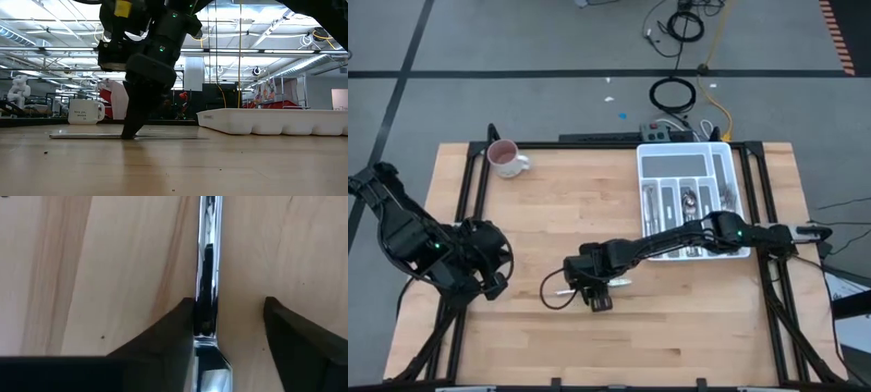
Which way and how far, horizontally and vertically, to line the fingers up with the shiny handle seen at (207, 251)?
A: left: 1.0 centimetres / down: 3.1 centimetres
B: left: 1.0 centimetres / up: 3.1 centimetres
B
How far off is the shiny handle seen at (207, 251) from whoever took this picture?
A: 19.2 centimetres
B: 9.7 centimetres
B
